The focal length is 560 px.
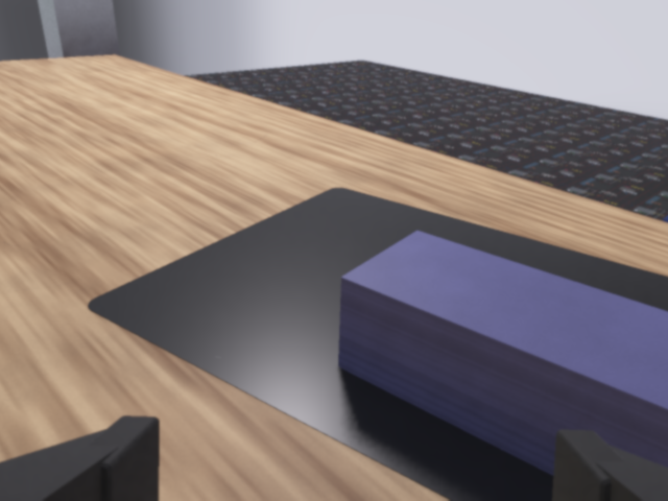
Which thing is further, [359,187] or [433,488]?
[359,187]

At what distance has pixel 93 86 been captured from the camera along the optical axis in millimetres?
695

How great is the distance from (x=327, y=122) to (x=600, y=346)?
0.449 m

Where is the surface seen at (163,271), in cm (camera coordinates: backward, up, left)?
(-28.8, -1.1, 8.6)

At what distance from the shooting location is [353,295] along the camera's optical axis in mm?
203

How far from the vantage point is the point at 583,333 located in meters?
0.175

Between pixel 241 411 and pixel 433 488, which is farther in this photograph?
pixel 241 411

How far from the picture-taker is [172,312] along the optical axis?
0.255 meters

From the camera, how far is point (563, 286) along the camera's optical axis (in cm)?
20.1

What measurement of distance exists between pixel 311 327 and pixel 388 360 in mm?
53

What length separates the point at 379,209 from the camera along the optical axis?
0.371 m

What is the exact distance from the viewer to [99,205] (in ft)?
1.194

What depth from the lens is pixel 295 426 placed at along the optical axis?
0.194 metres

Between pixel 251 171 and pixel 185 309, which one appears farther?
pixel 251 171

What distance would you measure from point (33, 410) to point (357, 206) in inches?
9.01

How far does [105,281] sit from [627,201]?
8.705 ft

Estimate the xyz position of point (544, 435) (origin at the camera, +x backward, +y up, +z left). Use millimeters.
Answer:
(-172, -58, -66)

